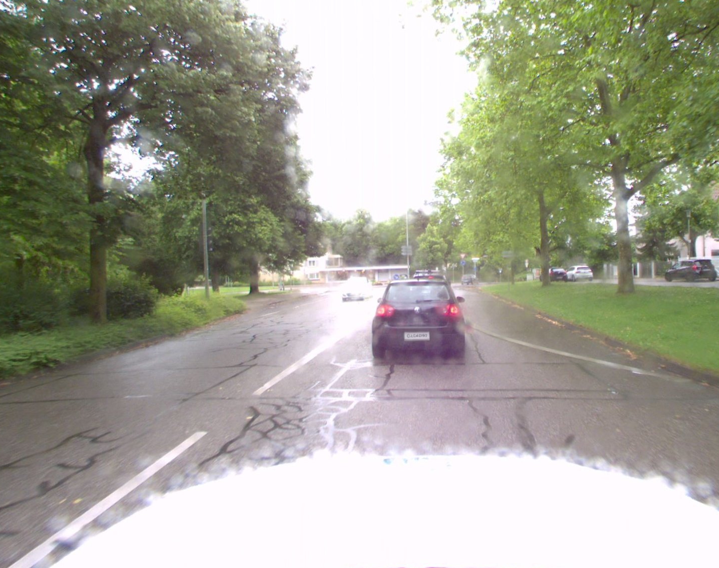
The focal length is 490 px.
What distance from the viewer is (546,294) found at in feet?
87.6

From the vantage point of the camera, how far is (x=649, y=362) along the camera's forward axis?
7.81 metres

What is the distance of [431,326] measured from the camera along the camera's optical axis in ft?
27.6

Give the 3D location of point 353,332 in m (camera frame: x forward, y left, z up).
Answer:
(13.37, 0.08, -1.29)

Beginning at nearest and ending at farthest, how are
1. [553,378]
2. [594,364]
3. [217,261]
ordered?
[553,378] < [594,364] < [217,261]

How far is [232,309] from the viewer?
23.5 metres

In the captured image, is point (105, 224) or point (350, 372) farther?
point (105, 224)

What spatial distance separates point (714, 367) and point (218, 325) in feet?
52.1

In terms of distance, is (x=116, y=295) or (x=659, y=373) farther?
(x=116, y=295)

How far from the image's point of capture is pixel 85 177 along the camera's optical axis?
1685 centimetres

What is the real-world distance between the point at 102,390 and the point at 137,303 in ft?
28.8

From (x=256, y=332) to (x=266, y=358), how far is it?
5849 millimetres

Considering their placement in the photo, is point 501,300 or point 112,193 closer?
point 112,193

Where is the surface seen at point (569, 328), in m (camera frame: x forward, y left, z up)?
(13.38, -6.07, -1.25)

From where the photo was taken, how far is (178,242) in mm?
35473

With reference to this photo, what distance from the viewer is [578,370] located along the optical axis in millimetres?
7386

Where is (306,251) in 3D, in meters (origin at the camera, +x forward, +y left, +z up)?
(47.08, 4.70, 3.11)

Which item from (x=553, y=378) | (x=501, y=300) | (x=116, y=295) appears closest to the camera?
(x=553, y=378)

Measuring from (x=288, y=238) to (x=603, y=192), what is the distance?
25296 mm

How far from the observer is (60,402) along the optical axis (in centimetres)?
693

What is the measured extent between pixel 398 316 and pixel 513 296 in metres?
20.9

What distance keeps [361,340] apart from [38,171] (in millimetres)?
7656

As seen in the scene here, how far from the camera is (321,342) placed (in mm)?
11601
